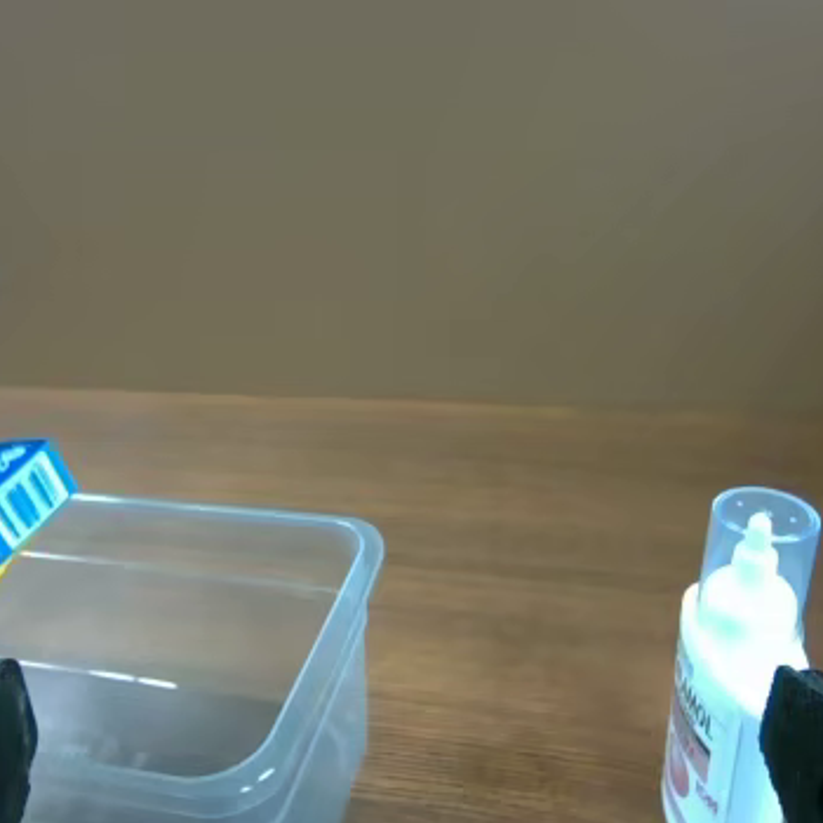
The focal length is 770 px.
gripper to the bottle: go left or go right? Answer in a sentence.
To grasp the bottle, the jaws have to slide right.
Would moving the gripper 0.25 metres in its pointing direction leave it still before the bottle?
No.
